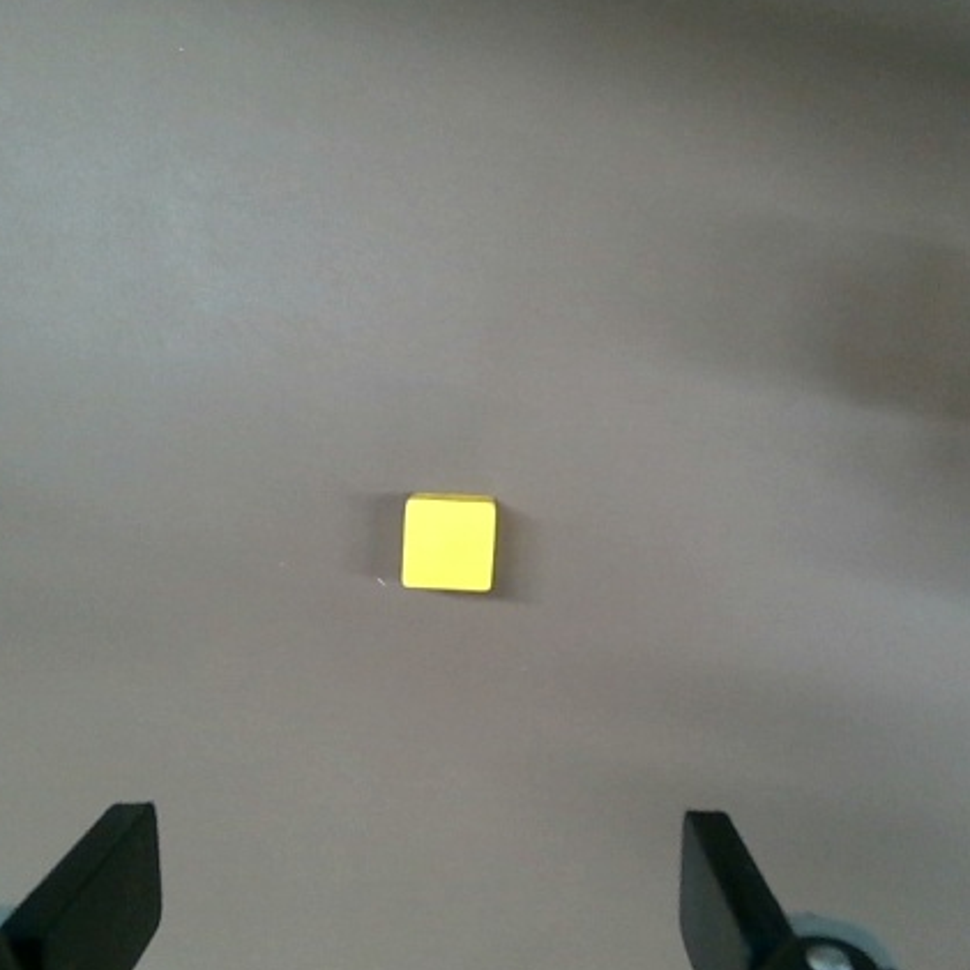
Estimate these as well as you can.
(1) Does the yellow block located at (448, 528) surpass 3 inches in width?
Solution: No
